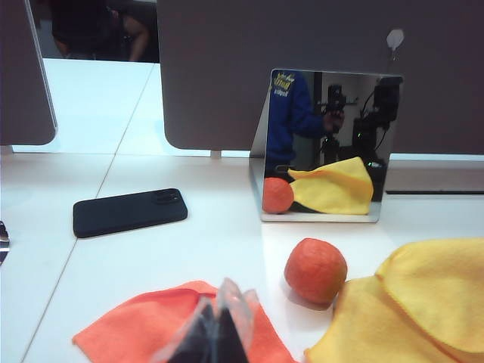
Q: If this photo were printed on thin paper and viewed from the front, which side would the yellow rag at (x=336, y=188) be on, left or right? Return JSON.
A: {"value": "right"}
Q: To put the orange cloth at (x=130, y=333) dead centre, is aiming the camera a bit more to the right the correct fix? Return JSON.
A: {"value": "no"}
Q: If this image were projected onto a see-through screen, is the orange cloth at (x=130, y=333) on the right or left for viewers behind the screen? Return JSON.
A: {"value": "right"}
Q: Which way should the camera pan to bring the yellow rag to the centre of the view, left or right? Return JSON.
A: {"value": "right"}
